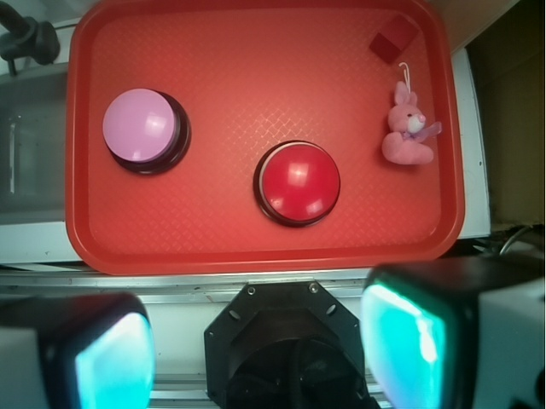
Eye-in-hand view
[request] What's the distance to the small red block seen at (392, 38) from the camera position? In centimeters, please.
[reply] 28 centimeters from the camera.
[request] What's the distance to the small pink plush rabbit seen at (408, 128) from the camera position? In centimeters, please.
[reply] 27 centimeters from the camera.
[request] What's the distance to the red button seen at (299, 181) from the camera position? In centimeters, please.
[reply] 27 centimeters from the camera.
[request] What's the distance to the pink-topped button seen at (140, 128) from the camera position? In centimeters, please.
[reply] 26 centimeters from the camera.
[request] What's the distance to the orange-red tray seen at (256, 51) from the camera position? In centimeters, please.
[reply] 30 centimeters from the camera.
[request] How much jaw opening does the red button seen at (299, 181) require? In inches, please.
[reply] About 3 inches.
